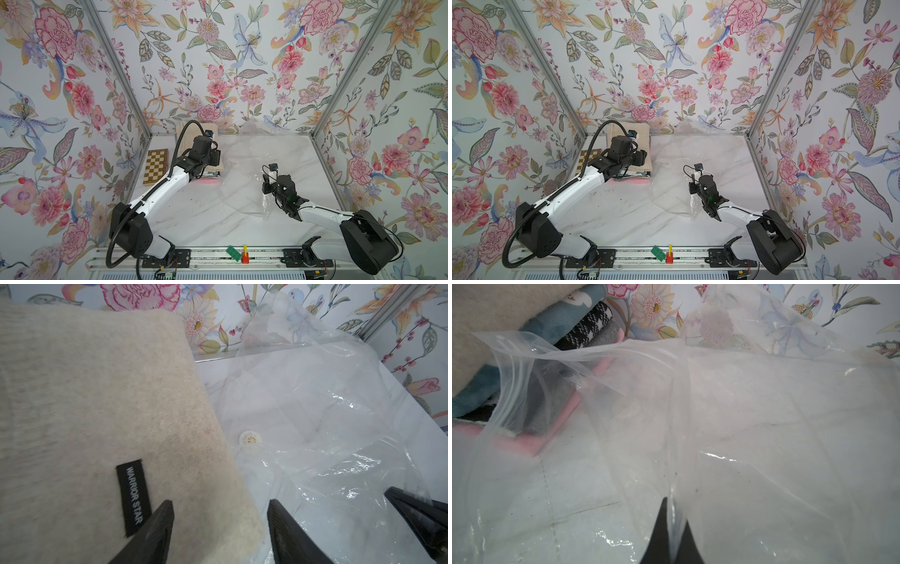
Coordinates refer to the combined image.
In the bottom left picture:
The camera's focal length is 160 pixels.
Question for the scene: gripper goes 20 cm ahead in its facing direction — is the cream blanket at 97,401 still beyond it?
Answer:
No.
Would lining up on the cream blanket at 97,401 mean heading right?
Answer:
No.
